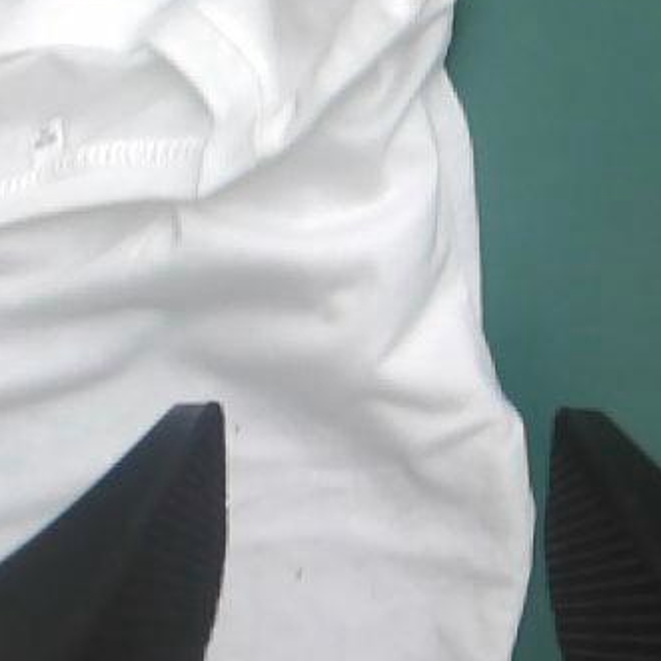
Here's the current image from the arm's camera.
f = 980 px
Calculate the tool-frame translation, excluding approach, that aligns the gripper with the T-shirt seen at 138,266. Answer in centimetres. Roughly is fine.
The in-plane displacement from the gripper axis to the T-shirt seen at 138,266 amounts to 8 centimetres to the left and 6 centimetres down.
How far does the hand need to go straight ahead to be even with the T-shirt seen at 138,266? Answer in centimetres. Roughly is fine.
Around 20 centimetres to go.
